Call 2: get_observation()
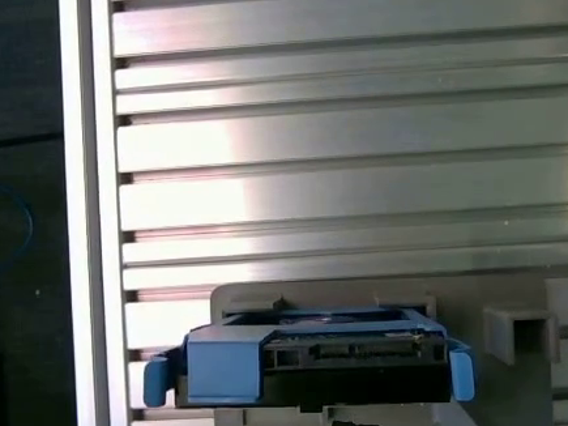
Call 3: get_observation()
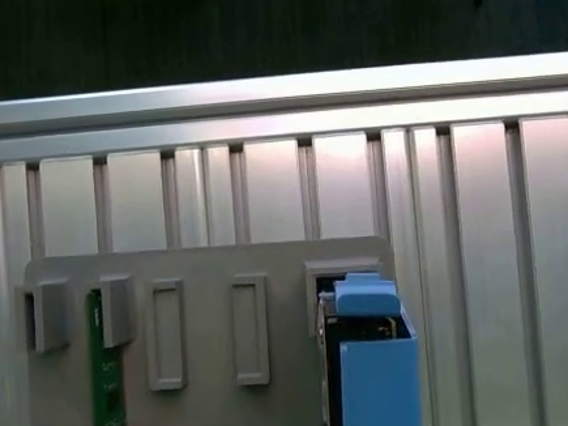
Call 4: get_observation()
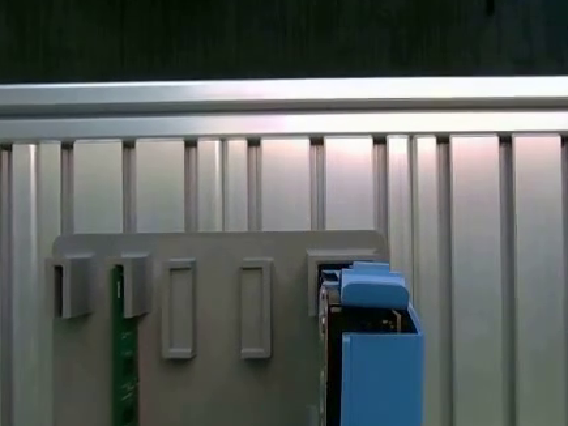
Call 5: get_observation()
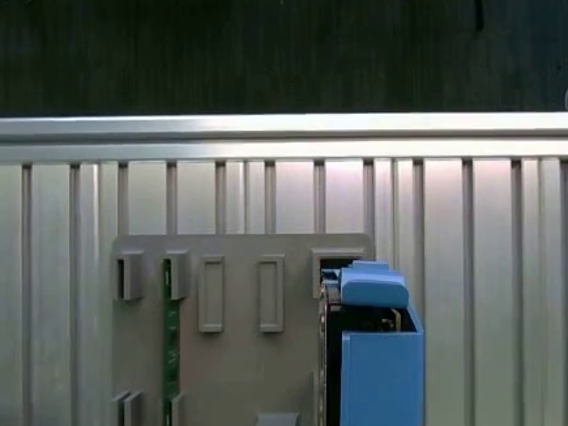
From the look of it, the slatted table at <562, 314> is 0.393 metres from the camera.
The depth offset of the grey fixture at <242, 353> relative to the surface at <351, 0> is -0.875 metres.
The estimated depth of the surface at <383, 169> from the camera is 0.414 metres.
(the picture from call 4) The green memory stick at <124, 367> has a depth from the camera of 0.303 metres.
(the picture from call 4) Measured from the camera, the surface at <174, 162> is 0.335 metres away.
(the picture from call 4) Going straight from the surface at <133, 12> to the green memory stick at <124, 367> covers 1.100 metres.
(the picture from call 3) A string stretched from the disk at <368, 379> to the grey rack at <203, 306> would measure 0.170 metres.
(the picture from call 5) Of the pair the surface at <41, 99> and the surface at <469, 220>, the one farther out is the surface at <41, 99>.
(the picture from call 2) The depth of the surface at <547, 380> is 0.311 metres.
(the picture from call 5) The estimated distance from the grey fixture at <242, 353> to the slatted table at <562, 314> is 0.258 metres.
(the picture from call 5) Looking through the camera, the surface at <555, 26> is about 1.234 metres away.
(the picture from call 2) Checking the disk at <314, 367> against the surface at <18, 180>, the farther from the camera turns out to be the surface at <18, 180>.
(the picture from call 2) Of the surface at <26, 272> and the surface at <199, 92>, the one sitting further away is the surface at <26, 272>.
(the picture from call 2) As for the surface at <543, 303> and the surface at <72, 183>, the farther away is the surface at <72, 183>.
